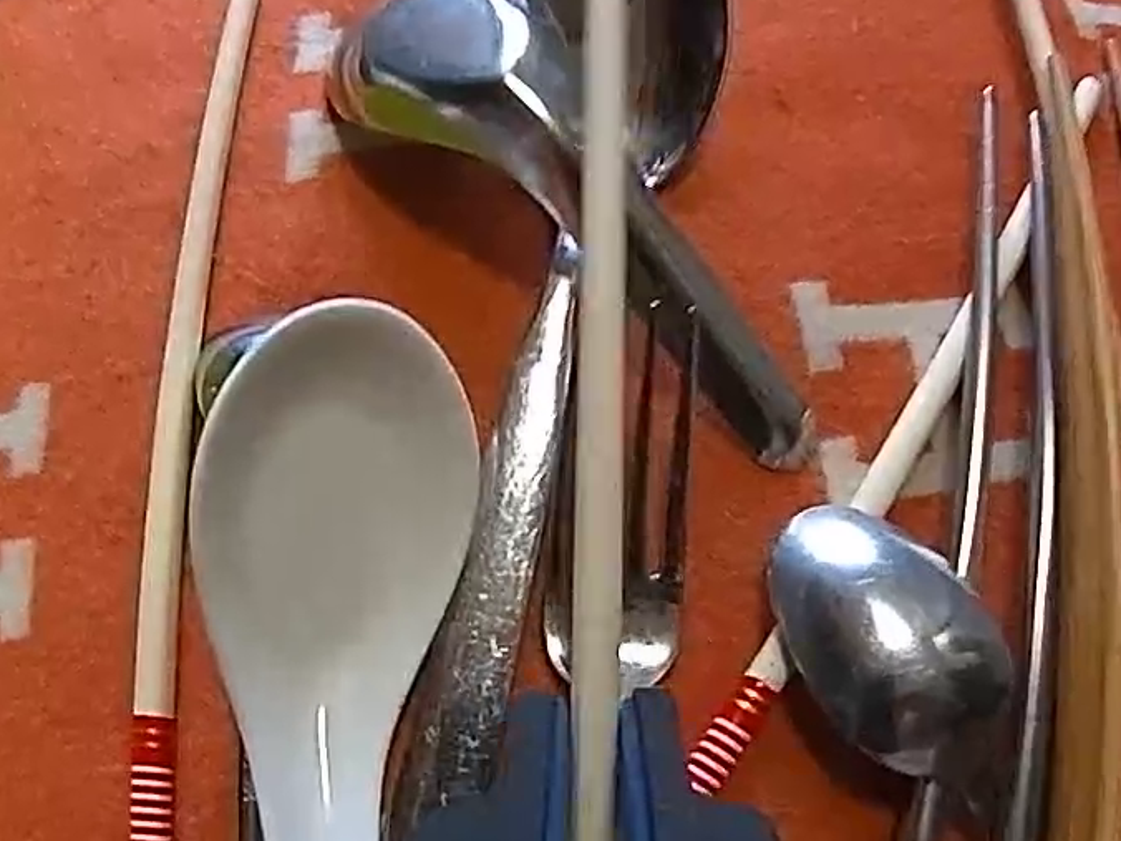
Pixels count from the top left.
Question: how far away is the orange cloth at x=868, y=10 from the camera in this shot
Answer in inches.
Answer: 7.7 inches

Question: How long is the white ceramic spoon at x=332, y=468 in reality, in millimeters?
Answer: 72 millimeters

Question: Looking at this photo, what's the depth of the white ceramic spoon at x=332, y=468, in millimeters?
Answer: 140 millimeters

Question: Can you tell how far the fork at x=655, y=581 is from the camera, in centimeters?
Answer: 15.0 centimeters

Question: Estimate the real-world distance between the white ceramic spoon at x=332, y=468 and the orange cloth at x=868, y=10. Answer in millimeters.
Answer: 149 millimeters

